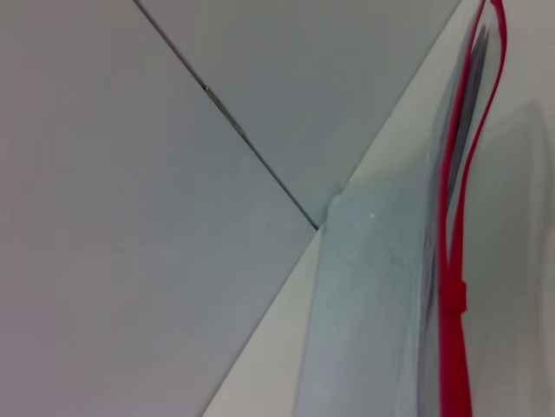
the spot at <415, 364> distance from lens ... 343 mm
the spot at <81, 343> depth ... 341 mm
spatial distance the spot at <232, 396> to the spot at <415, 364> ... 146 mm
closer to viewer the spot at <92, 227> vs the spot at <312, 368> ... the spot at <92, 227>
depth of the spot at <13, 236> ... 303 mm
